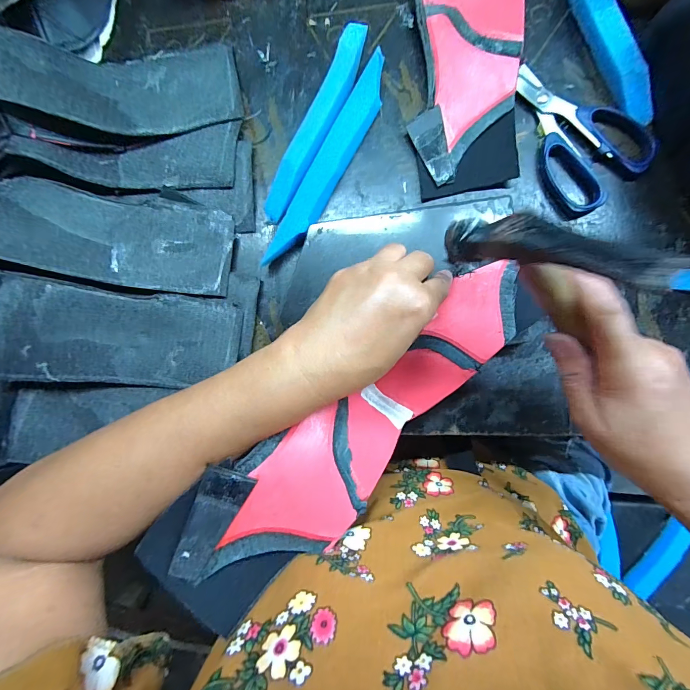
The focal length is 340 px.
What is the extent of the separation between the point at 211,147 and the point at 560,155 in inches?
12.82

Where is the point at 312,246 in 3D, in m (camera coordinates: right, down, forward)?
(-0.029, -0.089, 0.309)

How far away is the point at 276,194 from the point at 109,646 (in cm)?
33.7

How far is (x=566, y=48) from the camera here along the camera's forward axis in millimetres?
320

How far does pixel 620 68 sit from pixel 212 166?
0.38m

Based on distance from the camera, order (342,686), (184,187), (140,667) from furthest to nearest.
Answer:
(184,187), (140,667), (342,686)

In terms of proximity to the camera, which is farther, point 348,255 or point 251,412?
point 348,255

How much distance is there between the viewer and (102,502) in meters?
0.20

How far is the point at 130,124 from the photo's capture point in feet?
1.03

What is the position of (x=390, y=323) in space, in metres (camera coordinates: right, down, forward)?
(0.029, -0.014, 0.215)

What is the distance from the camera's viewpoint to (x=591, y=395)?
0.21m

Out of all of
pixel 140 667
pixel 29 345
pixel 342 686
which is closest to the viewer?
pixel 342 686

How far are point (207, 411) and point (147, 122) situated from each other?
0.957 feet

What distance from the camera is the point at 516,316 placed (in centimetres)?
29.0

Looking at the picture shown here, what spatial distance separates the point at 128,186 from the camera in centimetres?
32.8

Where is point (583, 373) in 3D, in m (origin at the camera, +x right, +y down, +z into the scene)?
(0.149, 0.018, 0.214)

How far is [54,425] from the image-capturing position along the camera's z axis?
1.022 ft

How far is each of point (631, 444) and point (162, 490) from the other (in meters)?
0.28

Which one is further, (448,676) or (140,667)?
(140,667)

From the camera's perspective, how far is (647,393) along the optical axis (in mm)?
192

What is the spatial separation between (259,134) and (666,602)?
0.82 m

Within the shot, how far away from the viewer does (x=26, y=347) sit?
0.29 metres

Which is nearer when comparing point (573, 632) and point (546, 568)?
point (573, 632)
